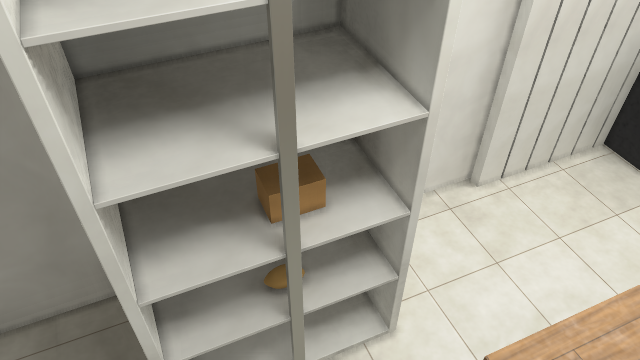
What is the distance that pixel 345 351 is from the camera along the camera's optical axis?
264.3 cm

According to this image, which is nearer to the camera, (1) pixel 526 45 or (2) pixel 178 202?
(2) pixel 178 202

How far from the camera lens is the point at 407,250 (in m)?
2.242

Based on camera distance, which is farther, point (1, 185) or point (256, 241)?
point (1, 185)

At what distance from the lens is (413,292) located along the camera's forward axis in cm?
291.2

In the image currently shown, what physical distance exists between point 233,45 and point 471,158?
2.057m

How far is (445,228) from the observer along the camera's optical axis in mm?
3274

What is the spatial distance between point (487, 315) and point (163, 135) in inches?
81.97

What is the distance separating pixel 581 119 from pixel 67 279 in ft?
11.391

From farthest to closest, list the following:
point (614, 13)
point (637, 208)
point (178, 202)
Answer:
point (637, 208)
point (614, 13)
point (178, 202)

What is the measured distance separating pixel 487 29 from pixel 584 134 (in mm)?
1488

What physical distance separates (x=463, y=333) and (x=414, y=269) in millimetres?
476

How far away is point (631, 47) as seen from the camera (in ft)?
10.645

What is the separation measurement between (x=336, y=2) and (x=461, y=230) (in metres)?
1.799

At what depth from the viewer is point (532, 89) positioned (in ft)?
10.186

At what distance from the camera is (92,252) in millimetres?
2617

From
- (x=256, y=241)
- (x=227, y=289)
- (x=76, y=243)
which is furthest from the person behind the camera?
(x=76, y=243)

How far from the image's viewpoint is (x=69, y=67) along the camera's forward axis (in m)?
1.817

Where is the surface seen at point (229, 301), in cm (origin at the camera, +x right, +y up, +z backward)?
(-41.1, -55.1, -226.1)

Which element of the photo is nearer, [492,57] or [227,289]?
[227,289]

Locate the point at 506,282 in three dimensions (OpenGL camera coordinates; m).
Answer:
(1.110, -0.610, -2.965)

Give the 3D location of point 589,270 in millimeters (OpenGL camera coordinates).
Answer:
(1639, -550, -3030)

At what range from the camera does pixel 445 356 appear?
8.608 feet
